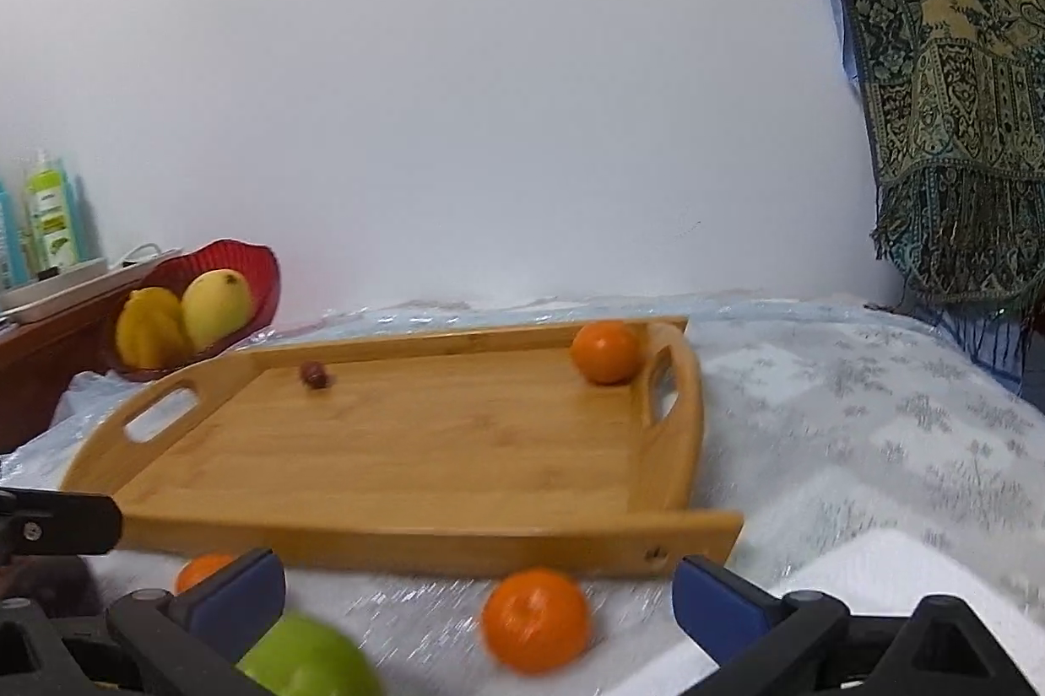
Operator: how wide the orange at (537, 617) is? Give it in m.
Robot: 0.036 meters
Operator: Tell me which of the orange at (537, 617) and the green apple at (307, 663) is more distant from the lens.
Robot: the orange
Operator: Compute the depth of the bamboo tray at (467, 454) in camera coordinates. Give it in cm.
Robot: 32.6 centimeters
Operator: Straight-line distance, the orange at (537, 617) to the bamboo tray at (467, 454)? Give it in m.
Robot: 0.144 meters
